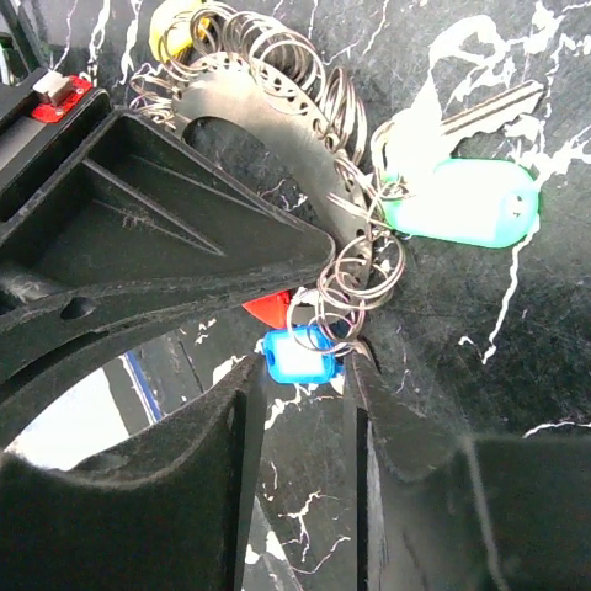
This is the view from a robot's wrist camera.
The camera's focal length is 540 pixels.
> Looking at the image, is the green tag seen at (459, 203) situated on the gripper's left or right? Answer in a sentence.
Horizontally, the green tag seen at (459, 203) is offset from the gripper to the right.
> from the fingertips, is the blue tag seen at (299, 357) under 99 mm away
Yes.
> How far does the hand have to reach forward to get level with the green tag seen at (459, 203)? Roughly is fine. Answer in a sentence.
Projected onto the approach axis, the distance from the fingertips to the green tag seen at (459, 203) comes to 0.03 m.
